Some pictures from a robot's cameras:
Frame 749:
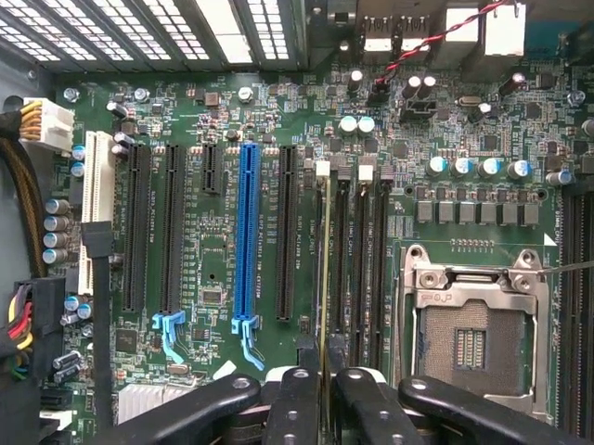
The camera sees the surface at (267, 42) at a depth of 6.6 in.
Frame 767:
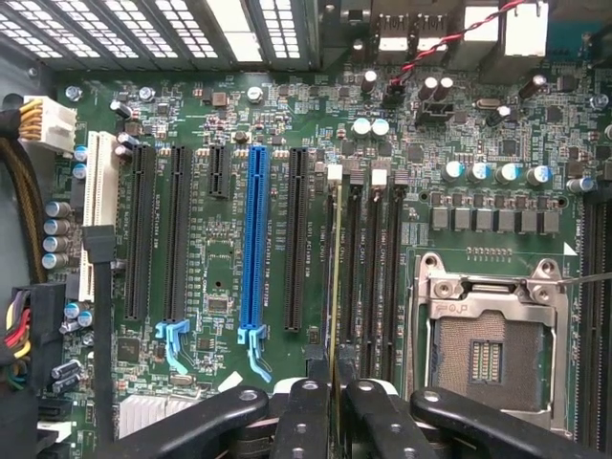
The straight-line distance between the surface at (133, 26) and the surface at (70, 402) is 7.5 in.
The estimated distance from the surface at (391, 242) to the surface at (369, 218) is 0.6 in.
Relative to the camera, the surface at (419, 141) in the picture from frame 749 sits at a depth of 7.5 in.
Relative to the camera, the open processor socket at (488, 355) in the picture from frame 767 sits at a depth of 7.1 in.
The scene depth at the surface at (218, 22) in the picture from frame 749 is 6.1 in.
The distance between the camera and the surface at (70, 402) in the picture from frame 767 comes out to 7.9 in.
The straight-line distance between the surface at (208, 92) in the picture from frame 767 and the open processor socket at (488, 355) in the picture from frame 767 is 7.6 in.
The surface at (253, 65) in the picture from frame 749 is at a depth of 7.6 in.
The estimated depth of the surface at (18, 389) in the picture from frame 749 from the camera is 6.6 in.
